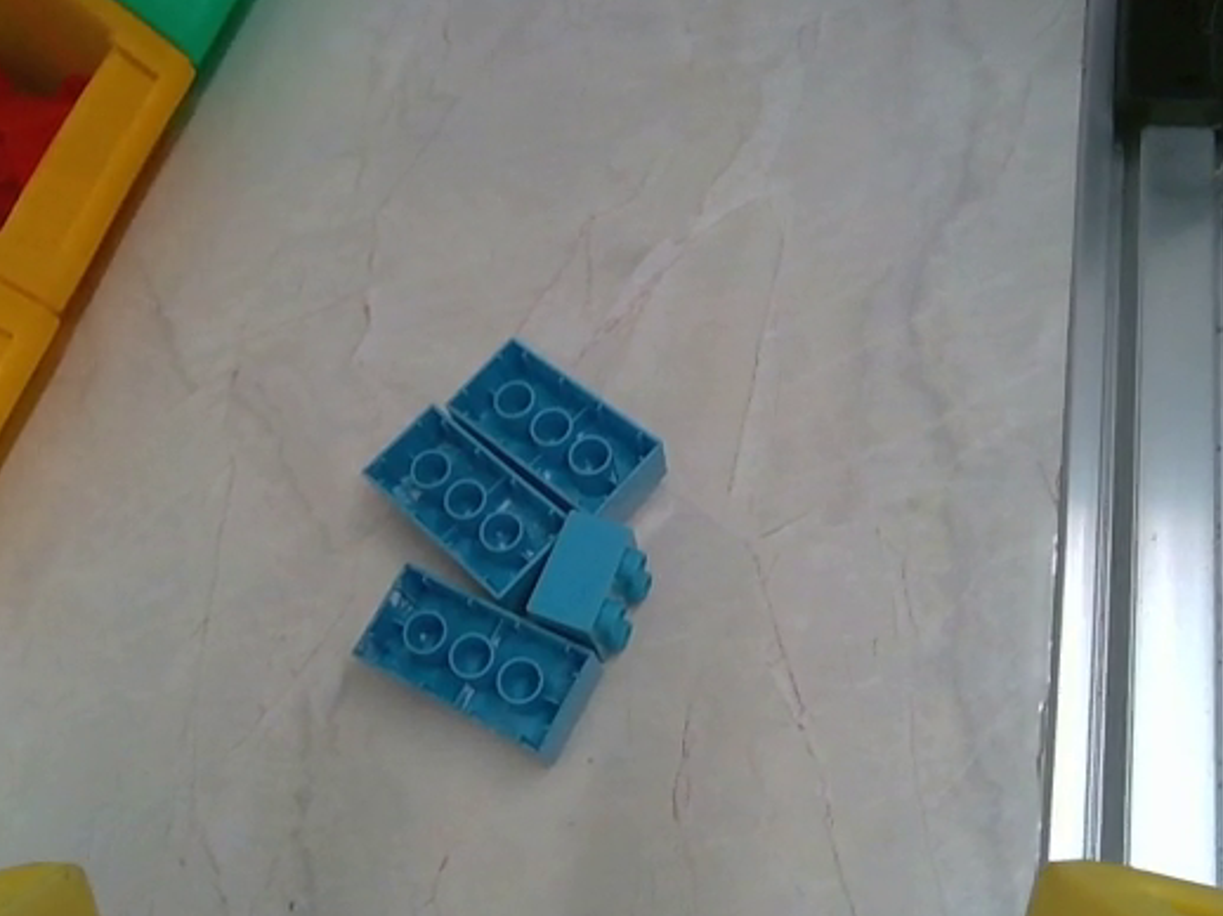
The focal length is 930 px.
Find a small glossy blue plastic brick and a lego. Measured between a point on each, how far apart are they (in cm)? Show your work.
Small glossy blue plastic brick: at (449, 643), depth ≈ 26.5 cm
Lego: at (596, 577), depth ≈ 25.1 cm
Gap in the image plane ≈ 4.5 cm
Depth gap = 26.5 - 25.1 = 1.4 cm
Total distance = √(gap in the image plane² + depth gap²) = √(4.5² + 1.4²) = 4.7 cm
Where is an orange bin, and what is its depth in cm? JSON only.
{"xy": [50, 38], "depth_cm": 36.2}
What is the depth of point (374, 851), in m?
0.266
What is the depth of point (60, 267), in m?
0.328
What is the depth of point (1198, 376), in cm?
27.4
